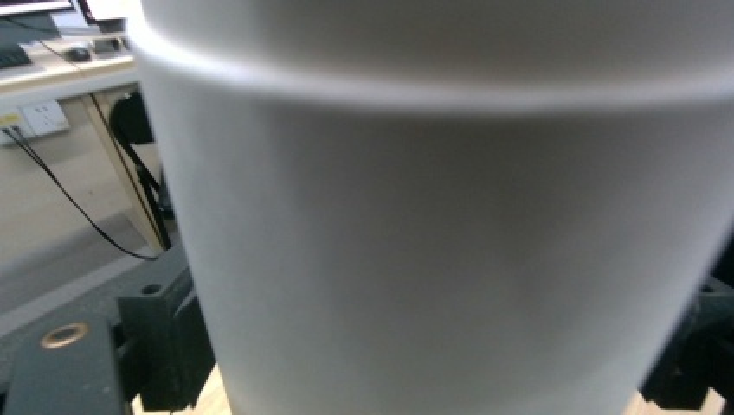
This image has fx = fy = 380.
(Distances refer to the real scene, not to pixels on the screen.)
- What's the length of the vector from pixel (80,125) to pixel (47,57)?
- 0.254 m
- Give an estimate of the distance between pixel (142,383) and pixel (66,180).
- 1.462 m
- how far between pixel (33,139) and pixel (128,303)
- 1.396 m
